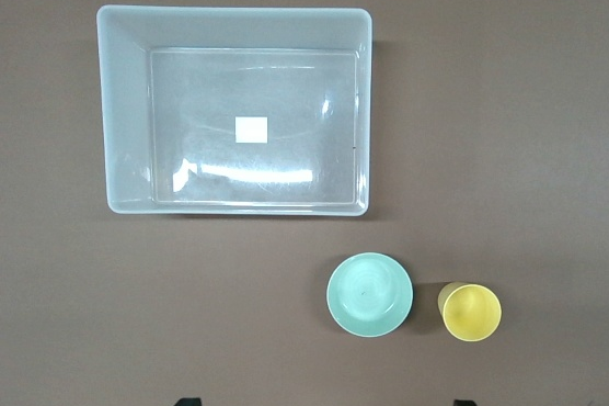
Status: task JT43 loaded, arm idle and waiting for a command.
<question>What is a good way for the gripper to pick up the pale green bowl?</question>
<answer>Pinch its rim gently.</answer>
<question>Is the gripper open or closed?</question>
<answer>The gripper is open, with its two dark tips far apart at the bottom edge.</answer>
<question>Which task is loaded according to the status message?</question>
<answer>JT43</answer>
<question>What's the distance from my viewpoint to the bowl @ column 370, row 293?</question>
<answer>25.2 in</answer>
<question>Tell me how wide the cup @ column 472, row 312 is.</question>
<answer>3.3 in</answer>
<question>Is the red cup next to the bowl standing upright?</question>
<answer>The cup is yellow, not red.</answer>
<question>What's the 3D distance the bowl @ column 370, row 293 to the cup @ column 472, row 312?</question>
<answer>5.9 in</answer>
